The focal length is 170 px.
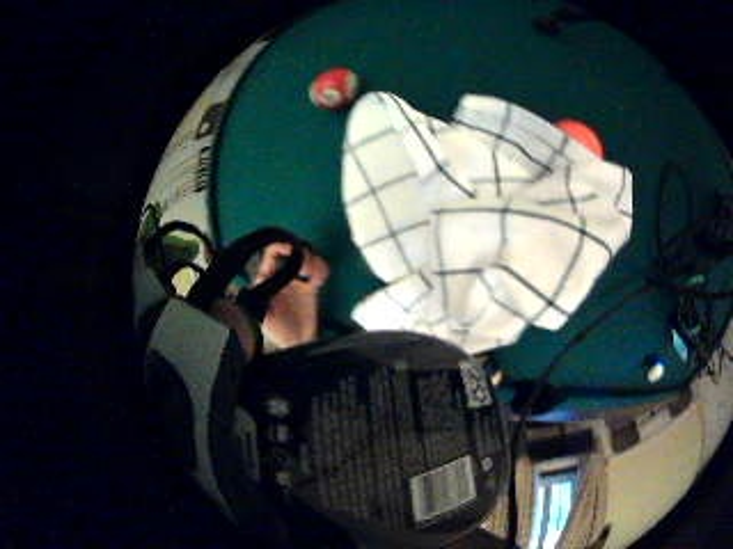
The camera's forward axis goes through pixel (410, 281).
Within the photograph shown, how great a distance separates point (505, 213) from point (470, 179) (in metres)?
0.049

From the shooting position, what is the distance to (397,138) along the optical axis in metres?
0.142

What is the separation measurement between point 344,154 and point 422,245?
0.146m

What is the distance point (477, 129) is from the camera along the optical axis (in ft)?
0.376

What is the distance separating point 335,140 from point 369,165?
0.081m

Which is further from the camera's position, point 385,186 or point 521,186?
point 385,186

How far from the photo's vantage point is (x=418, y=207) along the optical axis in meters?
0.176

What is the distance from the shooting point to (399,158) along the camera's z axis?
0.504ft

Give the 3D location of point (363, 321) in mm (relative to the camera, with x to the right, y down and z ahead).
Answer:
(-80, 70, 287)

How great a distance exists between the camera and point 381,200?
0.183 metres

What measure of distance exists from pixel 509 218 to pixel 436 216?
0.212 ft

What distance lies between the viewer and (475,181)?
0.140 metres

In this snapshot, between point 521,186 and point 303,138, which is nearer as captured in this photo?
point 521,186

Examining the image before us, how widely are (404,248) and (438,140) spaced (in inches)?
4.83

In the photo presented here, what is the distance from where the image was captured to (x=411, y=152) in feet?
0.483

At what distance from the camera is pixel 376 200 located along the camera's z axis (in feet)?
0.606

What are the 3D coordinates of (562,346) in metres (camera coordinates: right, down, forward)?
(0.246, 0.107, 0.207)

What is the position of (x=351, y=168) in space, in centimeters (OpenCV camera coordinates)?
(-6.8, -13.1, 17.2)

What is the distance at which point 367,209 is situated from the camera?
0.635 ft

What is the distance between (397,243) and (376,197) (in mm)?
59
